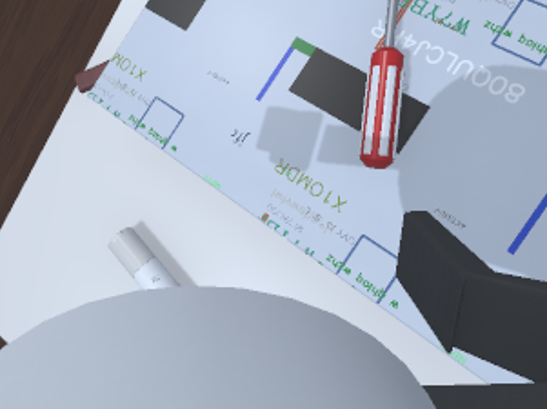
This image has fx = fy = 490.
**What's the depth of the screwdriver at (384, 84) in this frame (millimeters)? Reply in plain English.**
Along the camera's viewing axis, the screwdriver at (384, 84) is 223 mm out.

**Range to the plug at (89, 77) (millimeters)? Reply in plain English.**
The plug at (89, 77) is at a depth of 349 mm.

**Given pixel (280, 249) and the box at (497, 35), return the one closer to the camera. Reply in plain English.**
Between the box at (497, 35) and pixel (280, 249), the nearer to the camera turns out to be the box at (497, 35).

